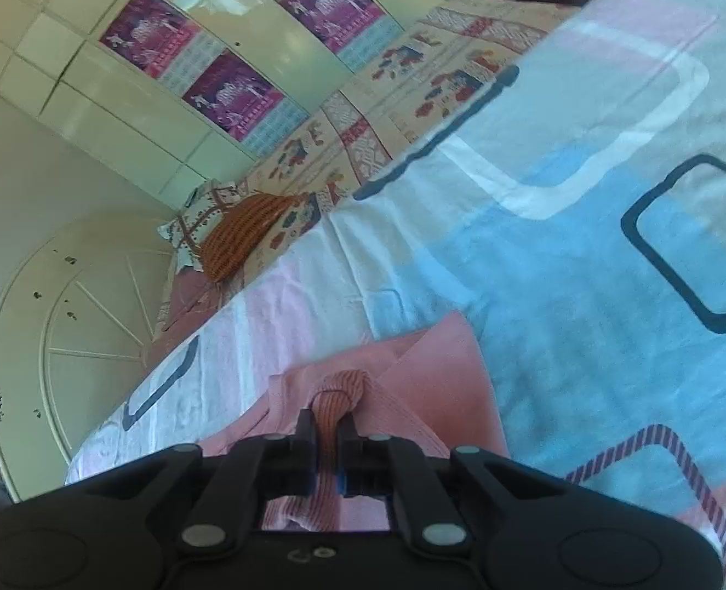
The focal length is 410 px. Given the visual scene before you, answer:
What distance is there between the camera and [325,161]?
53.30 inches

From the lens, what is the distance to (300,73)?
80.43 inches

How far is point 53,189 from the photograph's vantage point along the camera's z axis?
5.152ft

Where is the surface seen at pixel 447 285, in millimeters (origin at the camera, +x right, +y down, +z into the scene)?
(66, -8, 314)

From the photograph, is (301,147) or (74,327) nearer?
(74,327)

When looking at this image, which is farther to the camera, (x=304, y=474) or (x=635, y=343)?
(x=635, y=343)

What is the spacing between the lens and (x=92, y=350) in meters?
1.252

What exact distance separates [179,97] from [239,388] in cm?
213.3

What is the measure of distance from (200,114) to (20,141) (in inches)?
41.94

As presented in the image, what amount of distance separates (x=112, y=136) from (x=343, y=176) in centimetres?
167.1

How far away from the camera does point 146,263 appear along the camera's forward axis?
1.797 meters

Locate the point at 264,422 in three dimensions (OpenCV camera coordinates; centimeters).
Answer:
(-9.4, 12.2, 37.1)

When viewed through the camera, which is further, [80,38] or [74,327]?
[80,38]

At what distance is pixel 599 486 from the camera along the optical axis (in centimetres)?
17.3

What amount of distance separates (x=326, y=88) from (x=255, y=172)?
76.0cm

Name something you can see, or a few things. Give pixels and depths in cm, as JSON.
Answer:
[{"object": "curved white headboard", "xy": [78, 301], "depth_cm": 131.9}, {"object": "patterned quilt", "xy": [390, 87], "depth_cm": 133.7}, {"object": "brown-and-white patterned cushion", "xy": [193, 219], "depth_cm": 160.5}]

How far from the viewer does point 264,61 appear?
194.6 cm

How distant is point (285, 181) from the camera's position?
1.498 meters
